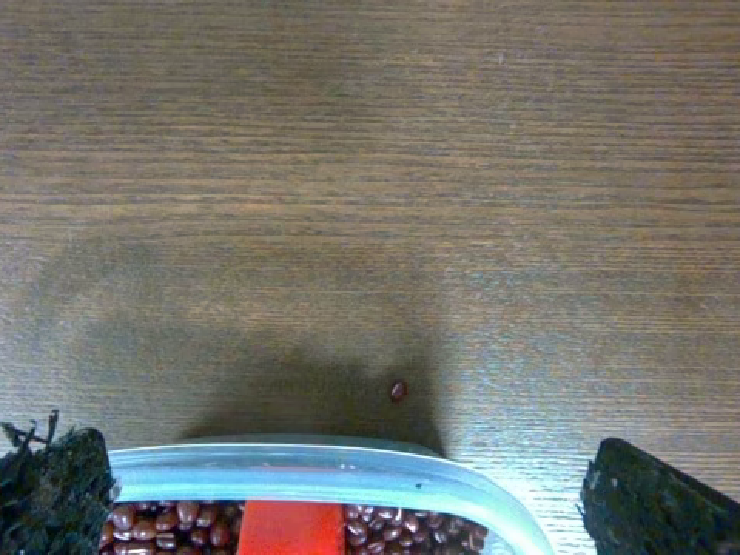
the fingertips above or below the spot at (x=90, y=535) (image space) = above
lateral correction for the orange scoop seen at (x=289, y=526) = left
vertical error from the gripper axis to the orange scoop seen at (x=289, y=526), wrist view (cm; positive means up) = -5.9
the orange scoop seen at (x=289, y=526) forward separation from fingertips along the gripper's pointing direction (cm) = 3.3
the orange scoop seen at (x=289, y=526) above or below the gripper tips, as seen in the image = below
